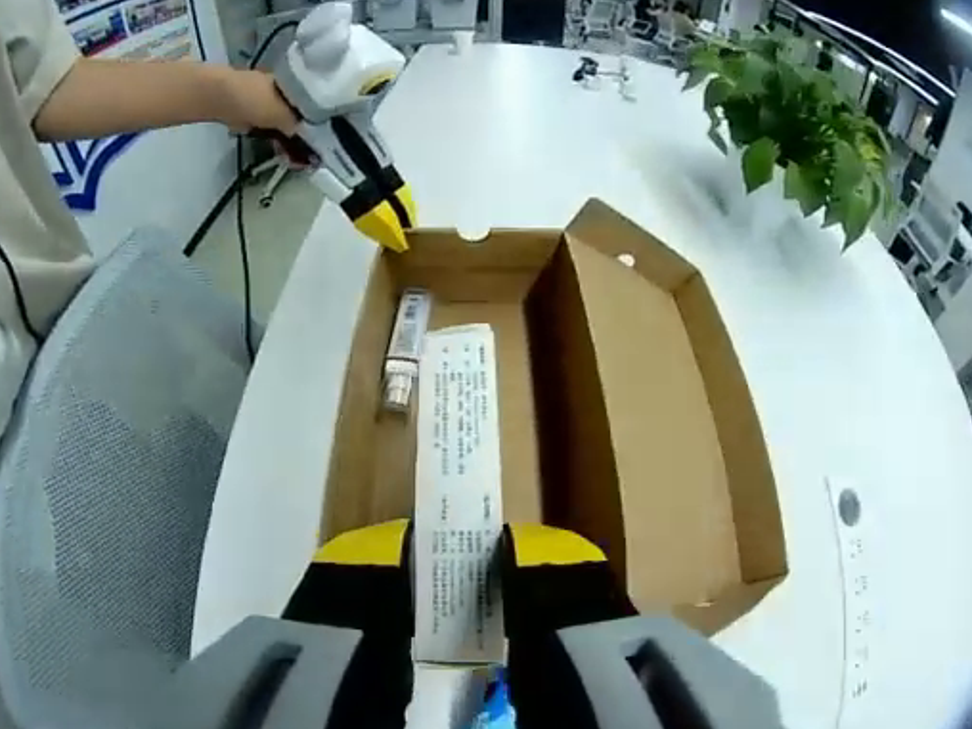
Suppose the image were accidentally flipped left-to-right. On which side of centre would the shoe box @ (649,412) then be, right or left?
Left.
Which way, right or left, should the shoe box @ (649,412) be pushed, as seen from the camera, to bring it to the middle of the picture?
Left.
